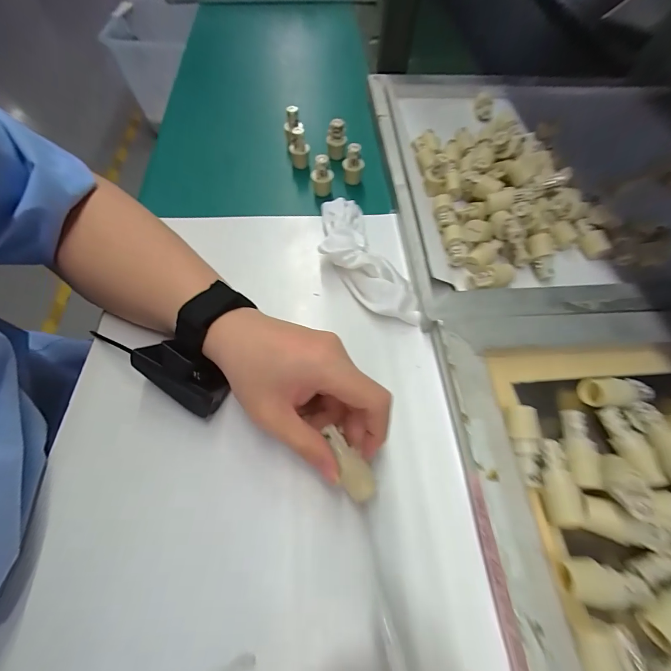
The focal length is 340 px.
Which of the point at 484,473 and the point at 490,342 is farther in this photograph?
the point at 490,342

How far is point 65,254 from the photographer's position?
0.269m

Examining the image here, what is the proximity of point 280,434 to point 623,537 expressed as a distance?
0.228m

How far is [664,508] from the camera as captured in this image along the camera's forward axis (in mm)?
218

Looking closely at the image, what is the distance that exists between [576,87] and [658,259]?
0.346 meters

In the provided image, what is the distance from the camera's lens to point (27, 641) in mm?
209

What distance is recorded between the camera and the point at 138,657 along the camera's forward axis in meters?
0.208

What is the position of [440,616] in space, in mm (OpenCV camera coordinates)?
(66, 175, 211)

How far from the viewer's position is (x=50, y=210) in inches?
9.87

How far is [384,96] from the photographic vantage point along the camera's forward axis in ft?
1.629

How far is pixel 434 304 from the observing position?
29.8cm

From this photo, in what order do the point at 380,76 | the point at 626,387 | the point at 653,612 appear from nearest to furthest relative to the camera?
the point at 653,612 < the point at 626,387 < the point at 380,76

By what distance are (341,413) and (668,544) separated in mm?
216

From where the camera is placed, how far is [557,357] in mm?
283

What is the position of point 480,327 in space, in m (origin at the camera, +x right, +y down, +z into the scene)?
(0.119, -0.006, 0.274)

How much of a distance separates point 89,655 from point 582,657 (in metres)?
0.284

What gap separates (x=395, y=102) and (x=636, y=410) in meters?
0.489

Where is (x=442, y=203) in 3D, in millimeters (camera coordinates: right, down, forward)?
(114, -140, 353)

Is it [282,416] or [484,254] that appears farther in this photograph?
[484,254]

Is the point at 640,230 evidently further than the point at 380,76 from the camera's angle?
No

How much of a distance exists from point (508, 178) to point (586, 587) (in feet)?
1.174

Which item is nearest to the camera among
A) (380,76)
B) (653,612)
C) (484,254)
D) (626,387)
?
(653,612)

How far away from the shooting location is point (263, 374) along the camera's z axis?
21.7 cm
